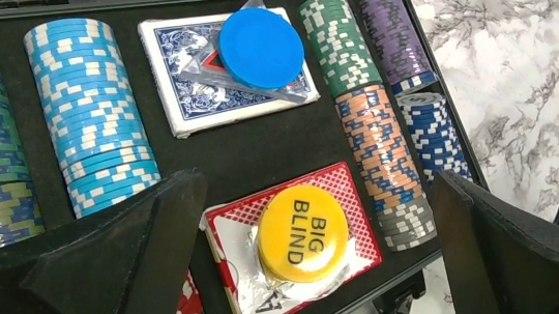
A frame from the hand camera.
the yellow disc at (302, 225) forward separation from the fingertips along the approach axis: 15mm
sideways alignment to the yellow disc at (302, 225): Left 10mm
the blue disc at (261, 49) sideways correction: Left 34mm
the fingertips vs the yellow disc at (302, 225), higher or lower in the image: Higher
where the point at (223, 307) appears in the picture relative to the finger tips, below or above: Below
